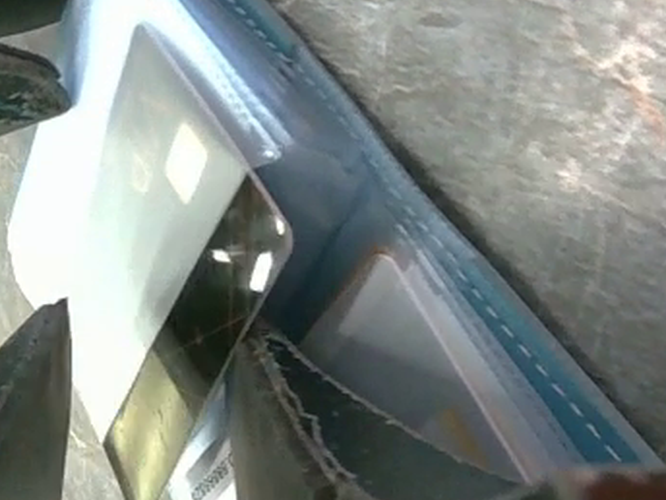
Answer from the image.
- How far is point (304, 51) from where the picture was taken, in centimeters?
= 13.1
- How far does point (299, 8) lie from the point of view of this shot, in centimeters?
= 13.2
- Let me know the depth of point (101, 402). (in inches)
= 6.7
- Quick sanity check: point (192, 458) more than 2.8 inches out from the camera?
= Yes
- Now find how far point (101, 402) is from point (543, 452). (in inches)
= 3.7
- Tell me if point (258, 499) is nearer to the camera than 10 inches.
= Yes
